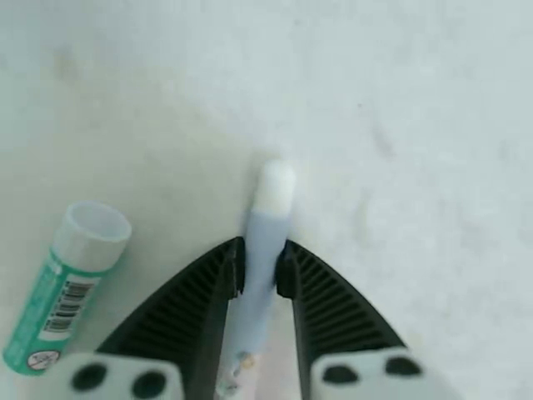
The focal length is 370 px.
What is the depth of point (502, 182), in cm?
11.9
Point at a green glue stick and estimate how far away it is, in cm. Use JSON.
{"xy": [92, 237], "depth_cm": 11.3}
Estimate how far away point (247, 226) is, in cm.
13.1
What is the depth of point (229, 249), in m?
0.125
